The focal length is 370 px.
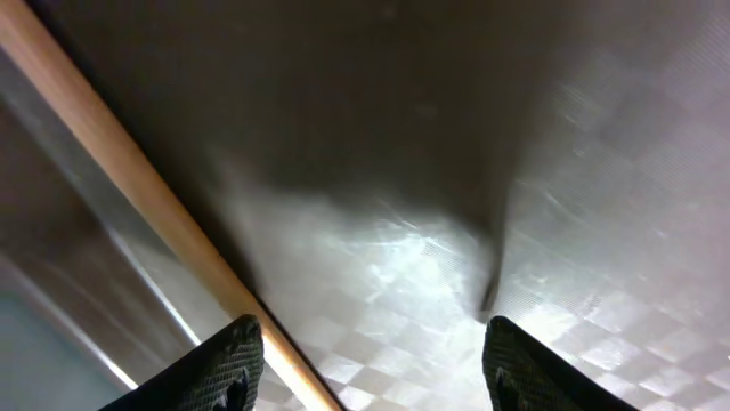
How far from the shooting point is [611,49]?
64mm

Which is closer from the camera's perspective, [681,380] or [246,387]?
[246,387]

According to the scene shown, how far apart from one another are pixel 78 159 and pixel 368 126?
0.203 feet

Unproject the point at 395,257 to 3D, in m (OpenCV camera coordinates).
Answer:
(0.007, 0.013, 0.093)

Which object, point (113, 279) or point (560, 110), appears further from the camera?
point (113, 279)

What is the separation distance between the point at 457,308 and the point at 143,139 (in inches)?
3.44

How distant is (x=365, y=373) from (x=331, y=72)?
0.309 ft

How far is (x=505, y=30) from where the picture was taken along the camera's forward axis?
6.3 cm

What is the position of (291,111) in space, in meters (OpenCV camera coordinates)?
(-0.015, -0.019, 0.074)

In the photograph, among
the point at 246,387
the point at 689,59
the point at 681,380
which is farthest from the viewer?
the point at 681,380

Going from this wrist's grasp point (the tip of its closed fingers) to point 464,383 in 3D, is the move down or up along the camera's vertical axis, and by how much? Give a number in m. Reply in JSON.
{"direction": "down", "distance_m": 0.024}

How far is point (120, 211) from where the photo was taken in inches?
3.34

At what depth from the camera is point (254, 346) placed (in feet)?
0.298

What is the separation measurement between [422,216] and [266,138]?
0.126ft

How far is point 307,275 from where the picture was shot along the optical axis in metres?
0.098

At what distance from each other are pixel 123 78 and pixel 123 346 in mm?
82

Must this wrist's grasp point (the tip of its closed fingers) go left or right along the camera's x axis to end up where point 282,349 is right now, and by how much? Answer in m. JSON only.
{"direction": "left", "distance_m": 0.024}

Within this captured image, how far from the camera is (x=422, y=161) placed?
78mm

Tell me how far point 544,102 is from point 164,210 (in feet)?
0.273

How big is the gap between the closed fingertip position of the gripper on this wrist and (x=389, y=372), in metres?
0.032

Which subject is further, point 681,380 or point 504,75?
point 681,380

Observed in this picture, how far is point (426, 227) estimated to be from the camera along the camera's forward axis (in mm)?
87

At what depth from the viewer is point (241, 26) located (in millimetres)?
65

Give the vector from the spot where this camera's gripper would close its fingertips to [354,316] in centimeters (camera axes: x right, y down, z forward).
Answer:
(-0.3, -0.2, 1.0)

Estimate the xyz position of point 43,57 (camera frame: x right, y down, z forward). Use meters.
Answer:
(-0.059, -0.027, 0.067)

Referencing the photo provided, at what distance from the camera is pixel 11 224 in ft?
0.282

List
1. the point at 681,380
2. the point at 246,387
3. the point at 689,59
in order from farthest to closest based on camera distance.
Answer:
the point at 681,380 → the point at 246,387 → the point at 689,59
